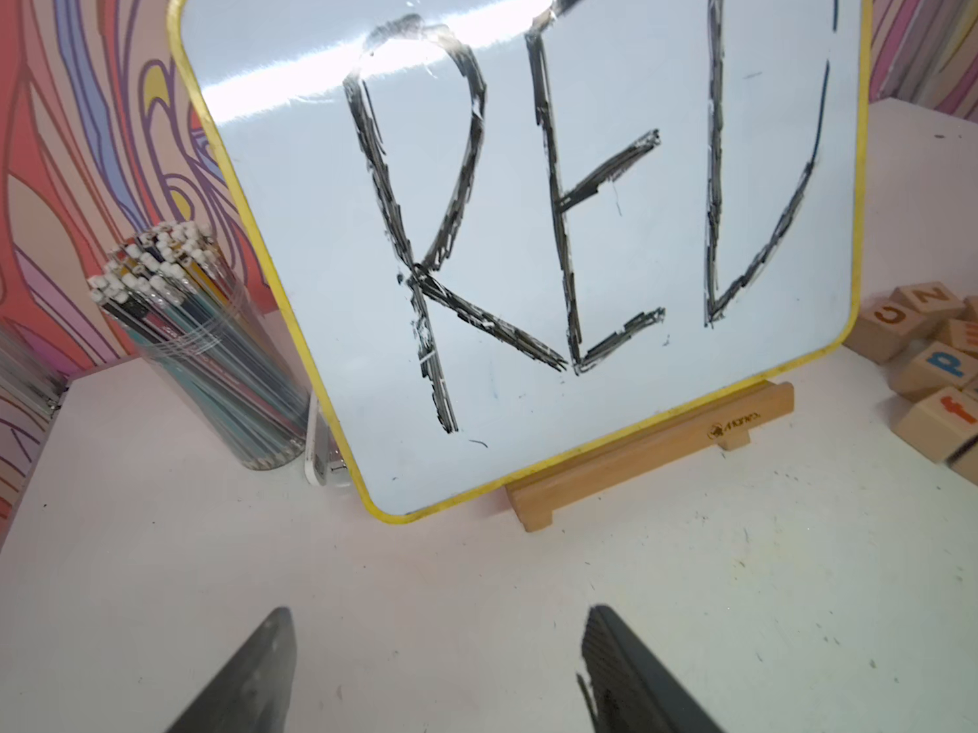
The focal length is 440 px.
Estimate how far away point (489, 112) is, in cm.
21.6
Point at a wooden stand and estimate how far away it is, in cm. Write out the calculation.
Location: (723, 421)
Endpoints: (515, 510), (793, 396)
Size in pixels = √((793 - 515)² + (510 - 396)²) = 300 px
True size ≈ 18.7 cm
Distance from the camera = focal length × true size / size in pixels = 440 × 18.7 / 300 = 27.4 cm
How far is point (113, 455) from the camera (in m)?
0.437
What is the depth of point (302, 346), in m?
0.234
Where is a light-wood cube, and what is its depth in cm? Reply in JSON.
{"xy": [946, 418], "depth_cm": 27.6}
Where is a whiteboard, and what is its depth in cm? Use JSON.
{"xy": [549, 197], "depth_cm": 23.4}
